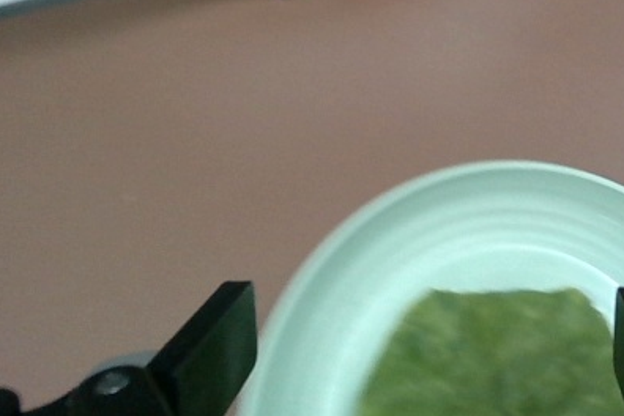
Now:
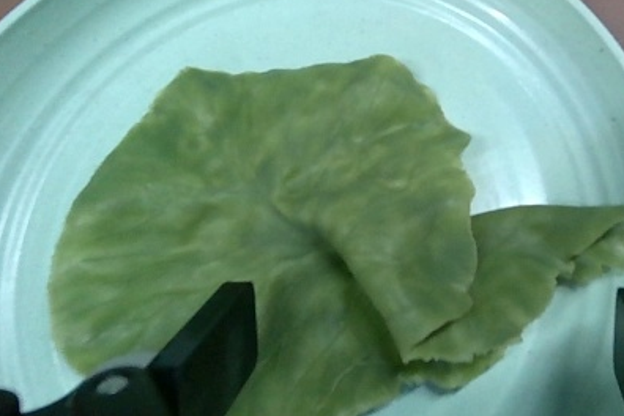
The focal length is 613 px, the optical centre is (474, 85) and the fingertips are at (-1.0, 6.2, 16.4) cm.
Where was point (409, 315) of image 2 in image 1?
out of view
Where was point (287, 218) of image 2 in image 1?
out of view
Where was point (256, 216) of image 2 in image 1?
out of view
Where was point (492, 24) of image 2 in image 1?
out of view
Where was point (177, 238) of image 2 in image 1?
out of view
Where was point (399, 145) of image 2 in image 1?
[590, 365]
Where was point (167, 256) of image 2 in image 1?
out of view
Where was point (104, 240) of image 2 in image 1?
out of view
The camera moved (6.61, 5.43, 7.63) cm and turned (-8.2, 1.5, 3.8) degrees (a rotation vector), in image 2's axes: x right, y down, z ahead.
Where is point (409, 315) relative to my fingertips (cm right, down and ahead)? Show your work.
In image 1: out of view, so can't triangulate
Estimated depth ≈ 14.4 cm
Right of the camera = (x - centre x) × depth / focal length = (409 - 474) × 14.4 / 613 = -1.5 cm
Down from the camera = (y - centre y) × depth / focal length = (315 - 85) × 14.4 / 613 = 5.4 cm
From the fingertips = (right, down, depth) - fingertips = (-1.5, 5.4, 14.4) - (-1.0, 6.2, 16.4) = (-0.5, -0.8, -2.0) cm
Would the fingertips close on that exact spot? yes
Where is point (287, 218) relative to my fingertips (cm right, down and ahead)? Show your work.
In image 1: out of view, so can't triangulate
Estimated depth ≈ 16.2 cm
Right of the camera = (x - centre x) × depth / focal length = (287 - 474) × 16.2 / 613 = -4.9 cm
Down from the camera = (y - centre y) × depth / focal length = (218 - 85) × 16.2 / 613 = 3.5 cm
From the fingertips = (right, down, depth) - fingertips = (-4.9, 3.5, 16.2) - (-1.0, 6.2, 16.4) = (-3.9, -2.7, -0.2) cm
Would the fingertips close on that exact spot? no
